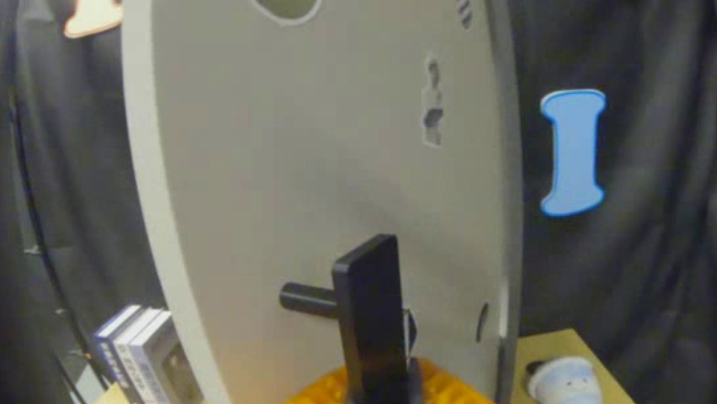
Query: At what distance from the camera does the spot at pixel (58,57) appear in m?
Result: The depth is 0.76 metres.
Query: Measured from the camera, is the spot at pixel (45,300) farther than the spot at pixel (172,386)?
Result: Yes
Query: Give the depth of the spot at pixel (626,40) relative to the camera. I need it in m.
Result: Its depth is about 0.73 metres.
Query: What is the distance between the camera and the spot at pixel (709,358) in m?
Result: Looks like 0.72 metres.
